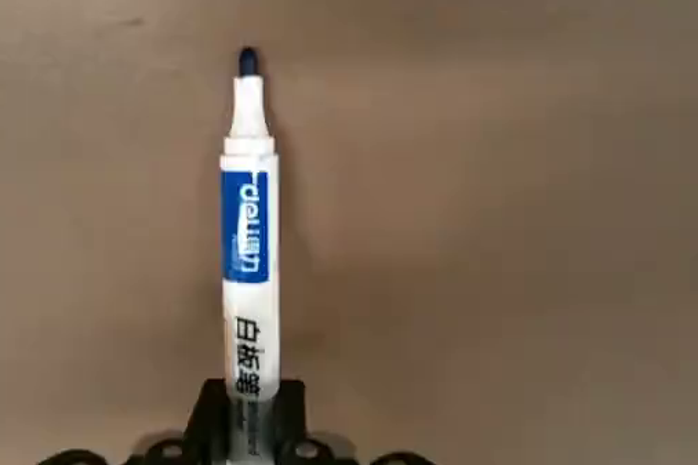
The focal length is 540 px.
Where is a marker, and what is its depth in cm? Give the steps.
Position in the image: (248, 162)
Edge pixels: (223, 300), (278, 299)
Size in the image = sqrt((278 - 223)^2 + (300 - 299)^2) = 55 px
True size: about 1.4 cm
Distance = focal length * true size / size in the image = 540 * 1.4 / 55 = 13.7 cm
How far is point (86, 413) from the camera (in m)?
0.18
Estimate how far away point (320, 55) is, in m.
0.13
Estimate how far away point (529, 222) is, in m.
0.15
